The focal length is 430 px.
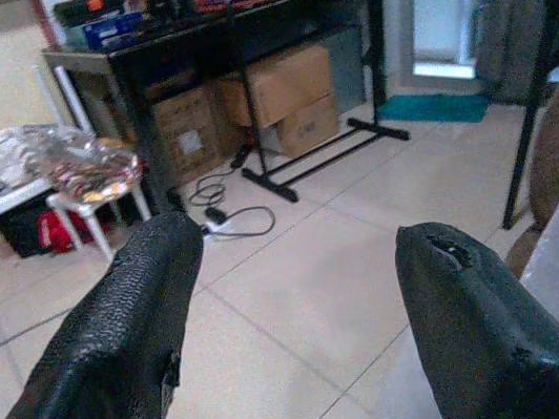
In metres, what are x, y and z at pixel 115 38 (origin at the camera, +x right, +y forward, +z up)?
(-0.579, 1.487, 0.605)

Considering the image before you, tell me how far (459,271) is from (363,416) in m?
0.983

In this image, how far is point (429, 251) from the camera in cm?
8.8

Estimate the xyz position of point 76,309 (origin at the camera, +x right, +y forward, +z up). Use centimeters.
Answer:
(-3.2, 6.7, -1.6)

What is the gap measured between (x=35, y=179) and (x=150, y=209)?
0.455 meters

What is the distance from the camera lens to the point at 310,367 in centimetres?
105.0

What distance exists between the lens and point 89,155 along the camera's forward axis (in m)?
1.345

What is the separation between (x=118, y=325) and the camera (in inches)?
2.44

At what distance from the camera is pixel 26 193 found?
1.560 metres

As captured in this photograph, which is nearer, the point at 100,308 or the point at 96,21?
the point at 100,308

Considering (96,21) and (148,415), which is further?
(96,21)

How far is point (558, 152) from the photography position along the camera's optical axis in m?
0.684

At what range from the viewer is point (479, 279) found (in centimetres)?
7.3

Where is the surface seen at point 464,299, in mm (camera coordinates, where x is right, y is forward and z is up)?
(31, 72, -15)

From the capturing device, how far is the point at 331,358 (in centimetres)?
106.0

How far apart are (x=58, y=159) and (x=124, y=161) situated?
21.1 cm

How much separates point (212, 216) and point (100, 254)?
0.448 metres

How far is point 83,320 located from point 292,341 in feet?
3.628

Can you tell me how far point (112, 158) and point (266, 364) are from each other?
0.836 meters

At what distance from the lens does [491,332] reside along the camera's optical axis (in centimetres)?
6.6
